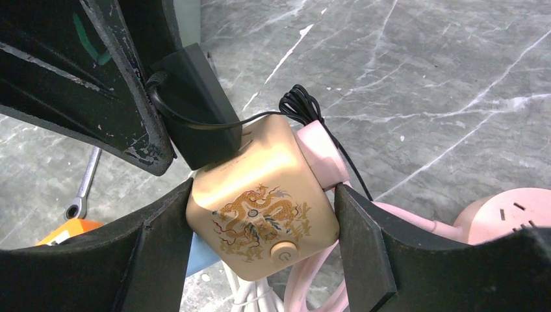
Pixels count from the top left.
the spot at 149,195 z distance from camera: 11.9 inches.
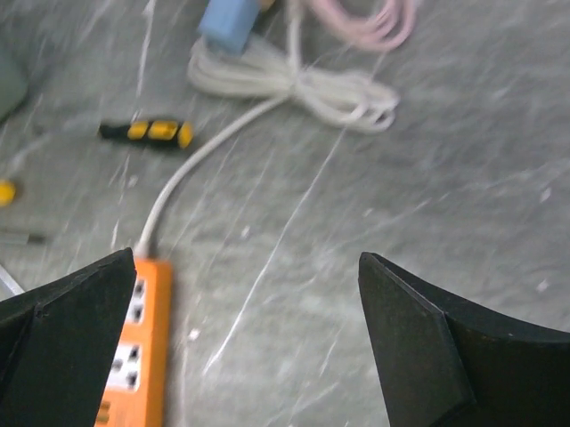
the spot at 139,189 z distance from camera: 13.1 inches.
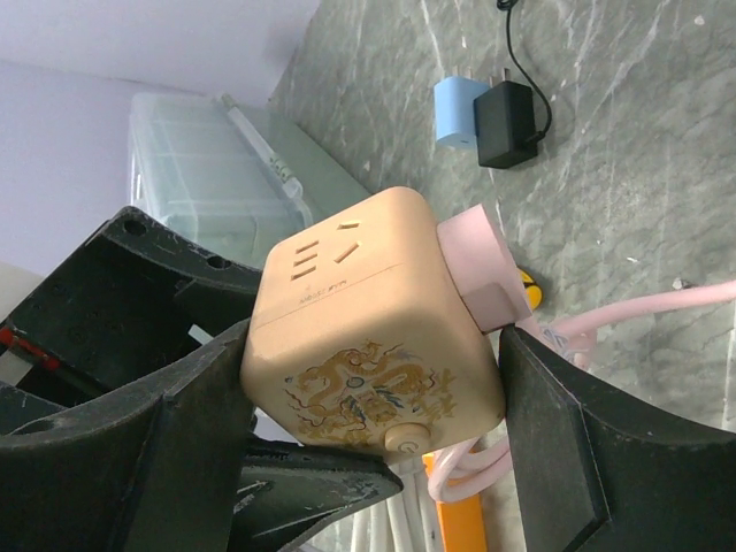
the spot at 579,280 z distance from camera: 11.7 inches.
